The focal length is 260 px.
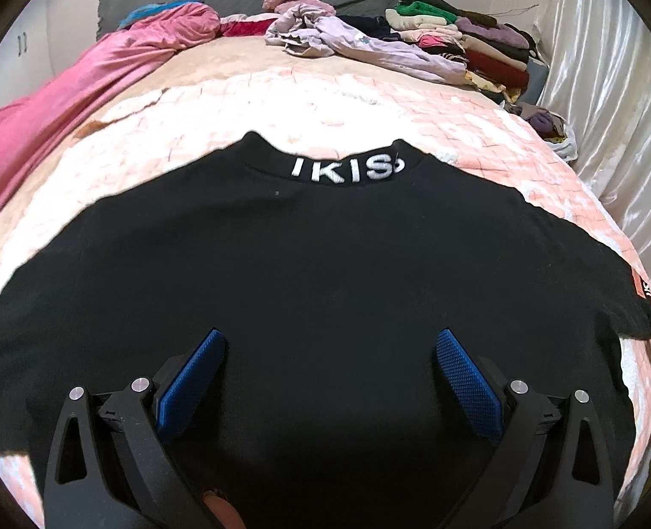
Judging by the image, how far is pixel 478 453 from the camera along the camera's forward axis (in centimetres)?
8.5

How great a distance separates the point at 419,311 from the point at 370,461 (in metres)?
0.078

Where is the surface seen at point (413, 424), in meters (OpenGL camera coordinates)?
(0.038, -0.069, -0.094)

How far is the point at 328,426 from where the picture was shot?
91 millimetres

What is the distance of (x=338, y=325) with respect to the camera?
0.119 meters

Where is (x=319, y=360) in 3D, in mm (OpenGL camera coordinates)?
(-3, -41, -107)

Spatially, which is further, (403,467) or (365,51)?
(365,51)

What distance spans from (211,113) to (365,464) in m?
0.360

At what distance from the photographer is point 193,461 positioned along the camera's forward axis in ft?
0.249

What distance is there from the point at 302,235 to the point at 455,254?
0.095 meters

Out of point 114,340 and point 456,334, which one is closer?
point 114,340

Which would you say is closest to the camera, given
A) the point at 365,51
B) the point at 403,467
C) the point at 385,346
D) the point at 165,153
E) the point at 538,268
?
the point at 403,467

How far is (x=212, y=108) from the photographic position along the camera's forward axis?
0.899ft

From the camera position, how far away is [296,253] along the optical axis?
0.451 ft

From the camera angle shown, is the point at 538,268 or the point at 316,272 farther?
the point at 538,268

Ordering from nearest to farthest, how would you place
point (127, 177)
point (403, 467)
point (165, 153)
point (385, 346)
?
point (403, 467) < point (385, 346) < point (127, 177) < point (165, 153)

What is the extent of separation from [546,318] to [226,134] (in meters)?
0.318

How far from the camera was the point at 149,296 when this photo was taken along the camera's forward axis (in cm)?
10.7

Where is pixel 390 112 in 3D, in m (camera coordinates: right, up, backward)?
(0.086, 0.202, -0.300)

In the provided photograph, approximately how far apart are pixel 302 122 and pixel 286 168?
0.117 m

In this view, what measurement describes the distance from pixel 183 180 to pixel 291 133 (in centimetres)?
13.2

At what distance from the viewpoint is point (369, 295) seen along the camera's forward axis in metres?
0.130

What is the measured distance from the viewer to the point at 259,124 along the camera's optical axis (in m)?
0.245
